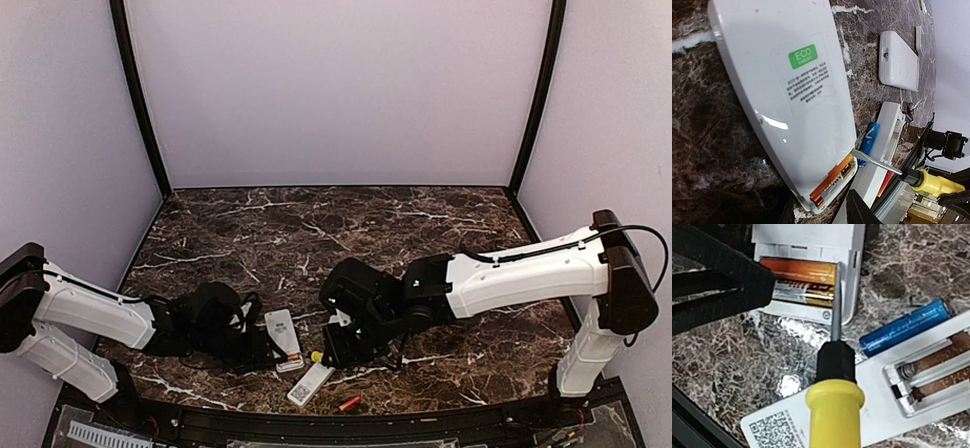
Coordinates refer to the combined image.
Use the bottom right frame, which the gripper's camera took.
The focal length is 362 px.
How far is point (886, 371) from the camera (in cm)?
14.9
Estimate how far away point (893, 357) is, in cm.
14.6
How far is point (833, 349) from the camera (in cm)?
12.1
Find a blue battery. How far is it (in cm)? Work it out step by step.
Pixel: (903, 325)
Edges: (862, 349), (946, 307)
Apparent span = sqrt((946 - 862)^2 + (349 - 307)^2) = 94 px
True span ≈ 4.2 cm
Depth = focal length * true span / apparent span = 362 * 4.2 / 94 = 16.2 cm
